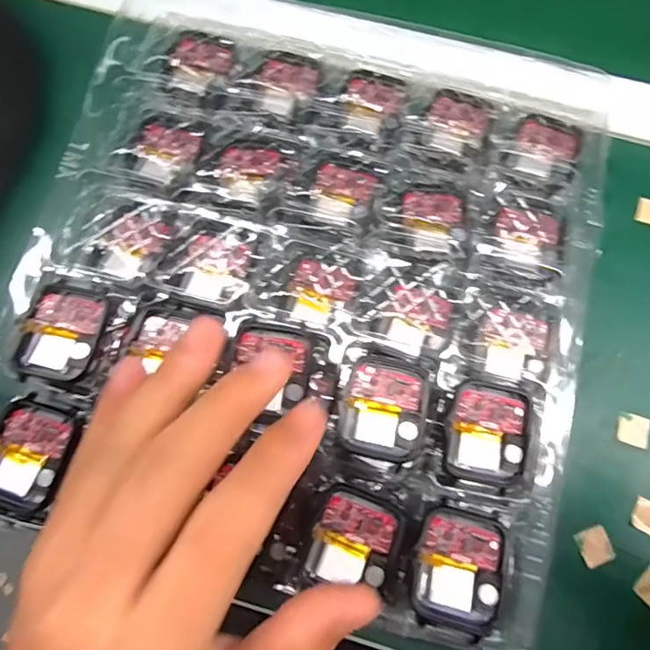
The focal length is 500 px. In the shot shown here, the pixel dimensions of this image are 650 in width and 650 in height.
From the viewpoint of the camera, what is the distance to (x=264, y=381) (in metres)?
0.162

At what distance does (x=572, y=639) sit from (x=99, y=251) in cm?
29.1

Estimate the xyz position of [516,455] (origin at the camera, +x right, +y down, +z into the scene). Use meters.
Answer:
(0.085, 0.057, 0.220)

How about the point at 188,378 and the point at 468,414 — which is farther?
the point at 468,414

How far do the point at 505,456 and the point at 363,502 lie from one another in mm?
65

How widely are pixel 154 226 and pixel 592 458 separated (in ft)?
0.826

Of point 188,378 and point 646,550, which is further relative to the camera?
point 646,550

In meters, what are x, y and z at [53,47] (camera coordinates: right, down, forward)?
(-0.167, -0.173, 0.308)

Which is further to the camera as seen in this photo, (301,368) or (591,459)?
(591,459)

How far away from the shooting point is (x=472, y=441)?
0.731 ft

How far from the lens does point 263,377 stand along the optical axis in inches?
6.38

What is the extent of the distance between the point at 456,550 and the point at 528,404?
0.069 m

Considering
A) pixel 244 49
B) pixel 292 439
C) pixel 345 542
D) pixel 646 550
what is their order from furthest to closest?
1. pixel 244 49
2. pixel 646 550
3. pixel 345 542
4. pixel 292 439

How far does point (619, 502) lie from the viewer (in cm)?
24.9

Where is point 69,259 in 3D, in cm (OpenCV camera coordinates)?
(-12.6, -3.3, 25.5)

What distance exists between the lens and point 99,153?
0.852ft

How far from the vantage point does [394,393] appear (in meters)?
0.226

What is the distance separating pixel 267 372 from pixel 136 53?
0.678 feet

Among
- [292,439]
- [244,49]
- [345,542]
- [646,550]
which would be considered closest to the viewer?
[292,439]

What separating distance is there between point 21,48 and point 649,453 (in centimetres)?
41.6

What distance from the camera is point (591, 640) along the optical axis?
0.237 m

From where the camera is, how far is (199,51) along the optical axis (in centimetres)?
27.6

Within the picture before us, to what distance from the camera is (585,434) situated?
257mm
